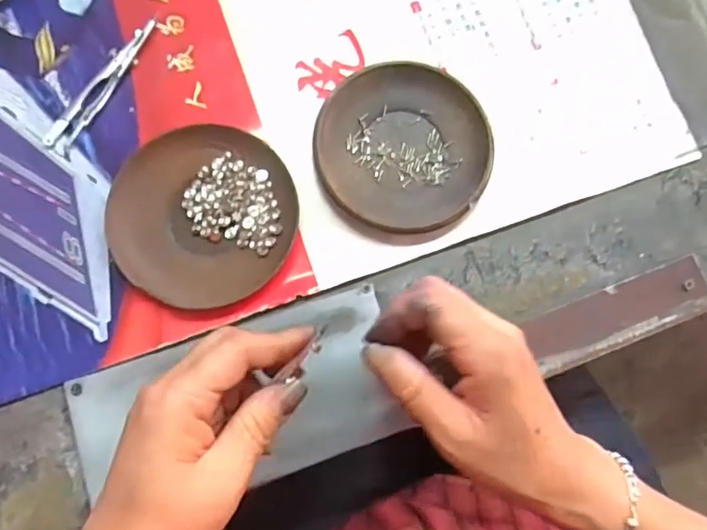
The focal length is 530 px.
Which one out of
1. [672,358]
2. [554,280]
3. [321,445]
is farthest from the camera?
[672,358]

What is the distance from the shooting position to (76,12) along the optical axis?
36.5 centimetres

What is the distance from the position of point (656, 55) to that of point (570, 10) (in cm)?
6.9

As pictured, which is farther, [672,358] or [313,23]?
[672,358]

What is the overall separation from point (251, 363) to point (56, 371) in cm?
15.9

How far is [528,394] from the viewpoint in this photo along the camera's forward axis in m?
0.24

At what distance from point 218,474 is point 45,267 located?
19.6cm

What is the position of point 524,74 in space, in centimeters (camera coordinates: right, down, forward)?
(12.1, -13.5, 37.6)

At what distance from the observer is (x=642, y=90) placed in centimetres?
37.6

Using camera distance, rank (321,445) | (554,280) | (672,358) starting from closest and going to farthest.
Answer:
(321,445)
(554,280)
(672,358)

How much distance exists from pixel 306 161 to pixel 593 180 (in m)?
0.20

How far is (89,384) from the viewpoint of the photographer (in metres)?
0.32

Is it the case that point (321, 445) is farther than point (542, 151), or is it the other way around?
point (542, 151)

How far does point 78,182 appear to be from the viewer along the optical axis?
1.128 feet

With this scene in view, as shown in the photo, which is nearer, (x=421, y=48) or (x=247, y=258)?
(x=247, y=258)

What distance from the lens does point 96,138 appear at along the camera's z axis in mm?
349

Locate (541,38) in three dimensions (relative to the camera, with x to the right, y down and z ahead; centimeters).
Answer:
(13.4, -16.2, 38.0)

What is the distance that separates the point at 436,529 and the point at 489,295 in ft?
0.47

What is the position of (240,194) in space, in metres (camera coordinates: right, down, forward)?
(-0.072, -0.045, 0.338)

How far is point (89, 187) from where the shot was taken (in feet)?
1.13

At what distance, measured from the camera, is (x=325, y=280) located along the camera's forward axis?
1.114 ft

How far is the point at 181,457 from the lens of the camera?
8.66 inches

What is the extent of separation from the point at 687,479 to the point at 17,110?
1.17m
